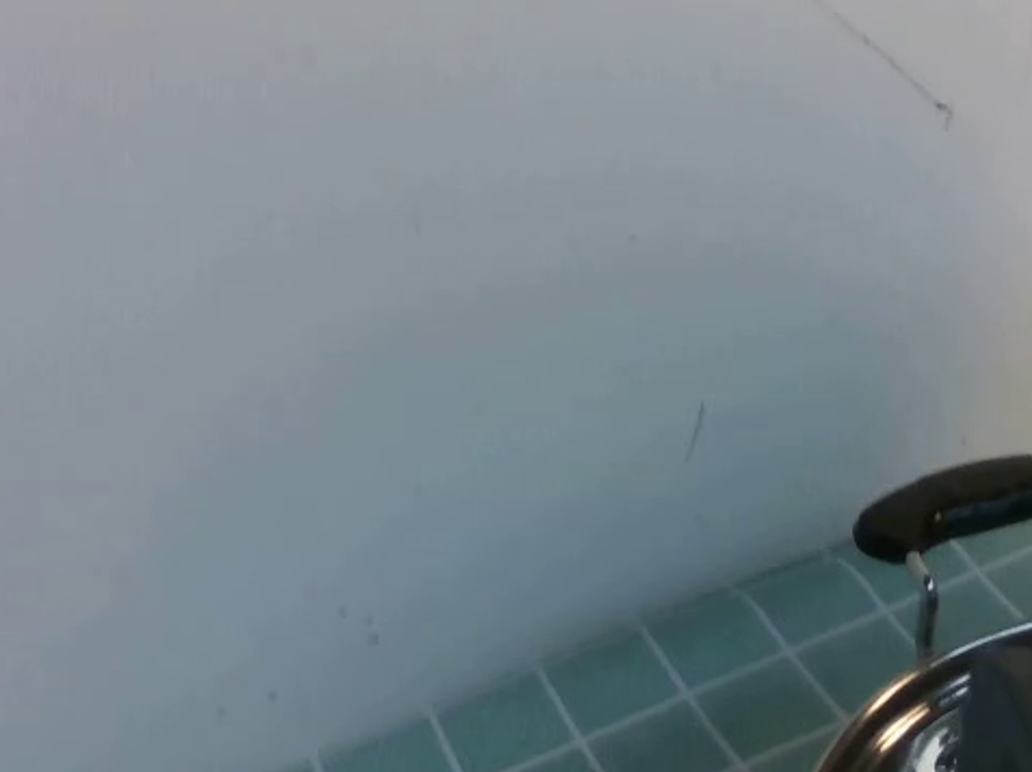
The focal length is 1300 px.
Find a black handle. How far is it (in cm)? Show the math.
Pixel: (996, 491)
Opposite edges: (980, 460), (995, 526)
Size in pixels = √((995 − 980)² + (526 − 460)²) = 68 px
Actual size ≈ 2.1 cm
Depth = focal length × actual size / size in pixels = 1300 × 2.1 / 68 = 40.1 cm
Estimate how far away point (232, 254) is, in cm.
45.2
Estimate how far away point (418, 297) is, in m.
0.49
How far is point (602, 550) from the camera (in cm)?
60.1
